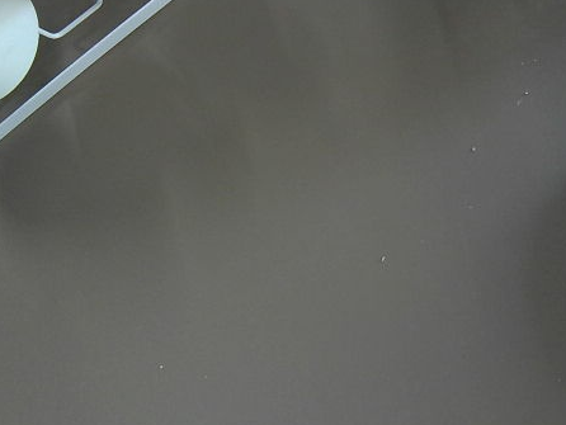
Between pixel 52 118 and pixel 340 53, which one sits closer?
pixel 340 53

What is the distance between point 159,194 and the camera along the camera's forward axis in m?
0.404

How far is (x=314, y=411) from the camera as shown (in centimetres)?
38.5

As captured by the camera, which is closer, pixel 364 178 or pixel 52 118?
pixel 364 178

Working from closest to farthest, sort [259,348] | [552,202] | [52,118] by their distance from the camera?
[552,202] < [259,348] < [52,118]

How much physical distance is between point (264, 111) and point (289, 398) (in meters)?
0.189

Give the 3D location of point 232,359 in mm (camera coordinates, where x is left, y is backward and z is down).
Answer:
(32, -394, 96)

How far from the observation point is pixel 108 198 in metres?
0.410

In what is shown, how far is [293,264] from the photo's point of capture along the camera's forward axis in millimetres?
388

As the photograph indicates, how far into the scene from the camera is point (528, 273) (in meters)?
0.364

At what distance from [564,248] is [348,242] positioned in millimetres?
135

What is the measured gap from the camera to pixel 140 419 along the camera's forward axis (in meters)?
0.403

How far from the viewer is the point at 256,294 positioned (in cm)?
39.2

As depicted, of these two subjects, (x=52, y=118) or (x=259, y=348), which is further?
(x=52, y=118)

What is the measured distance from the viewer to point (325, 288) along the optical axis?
385 millimetres

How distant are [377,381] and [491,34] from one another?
23.4 cm

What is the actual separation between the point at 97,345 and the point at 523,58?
0.338m

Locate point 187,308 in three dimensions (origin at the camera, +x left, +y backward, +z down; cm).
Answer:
(6.3, -39.9, 6.4)

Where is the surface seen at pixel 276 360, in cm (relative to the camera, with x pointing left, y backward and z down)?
(0.4, -38.9, 9.6)

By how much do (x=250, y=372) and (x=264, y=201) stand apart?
4.40 inches

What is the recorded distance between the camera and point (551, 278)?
362 millimetres

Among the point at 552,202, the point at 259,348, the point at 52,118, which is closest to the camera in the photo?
the point at 552,202

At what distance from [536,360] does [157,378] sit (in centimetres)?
24.3
